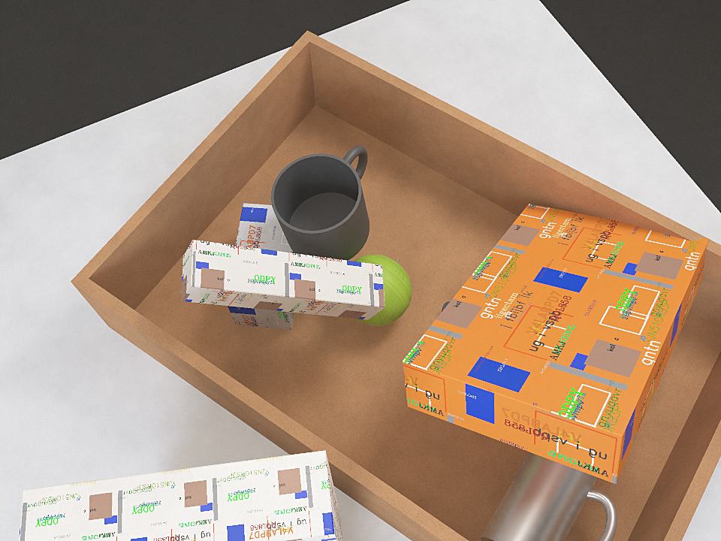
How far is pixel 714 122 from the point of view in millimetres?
1939

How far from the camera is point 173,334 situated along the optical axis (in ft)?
2.726

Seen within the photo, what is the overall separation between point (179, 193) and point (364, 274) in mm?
229

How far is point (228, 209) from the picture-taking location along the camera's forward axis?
2.964ft

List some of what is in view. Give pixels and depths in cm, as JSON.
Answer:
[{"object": "box", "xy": [281, 281], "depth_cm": 68.4}]

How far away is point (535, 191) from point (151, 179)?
473 millimetres

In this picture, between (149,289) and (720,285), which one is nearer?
(720,285)

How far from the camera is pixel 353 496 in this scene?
733mm

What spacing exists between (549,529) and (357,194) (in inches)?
14.99

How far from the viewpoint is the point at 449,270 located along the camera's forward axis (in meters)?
0.864

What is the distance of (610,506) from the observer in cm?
69.3

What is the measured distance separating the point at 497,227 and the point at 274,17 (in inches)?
57.47

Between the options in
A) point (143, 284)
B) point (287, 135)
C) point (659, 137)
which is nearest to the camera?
point (143, 284)

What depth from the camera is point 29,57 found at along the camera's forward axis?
2056 millimetres

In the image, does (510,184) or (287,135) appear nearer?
(510,184)

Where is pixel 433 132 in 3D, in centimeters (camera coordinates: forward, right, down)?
(86.4, 8.6, -16.2)

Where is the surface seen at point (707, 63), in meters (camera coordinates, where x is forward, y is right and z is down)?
(2.029, 0.959, -0.571)

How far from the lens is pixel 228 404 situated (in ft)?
2.461
